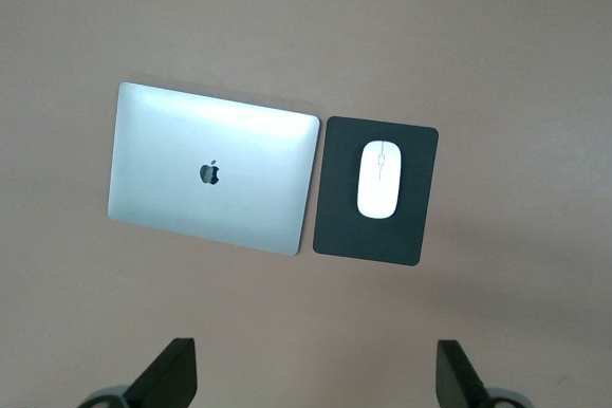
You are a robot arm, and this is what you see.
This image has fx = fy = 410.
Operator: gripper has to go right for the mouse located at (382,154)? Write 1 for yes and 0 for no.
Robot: 1
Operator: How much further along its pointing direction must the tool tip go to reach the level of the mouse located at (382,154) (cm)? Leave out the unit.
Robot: 43.3
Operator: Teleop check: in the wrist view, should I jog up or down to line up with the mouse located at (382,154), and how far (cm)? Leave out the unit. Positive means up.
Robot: 9.8
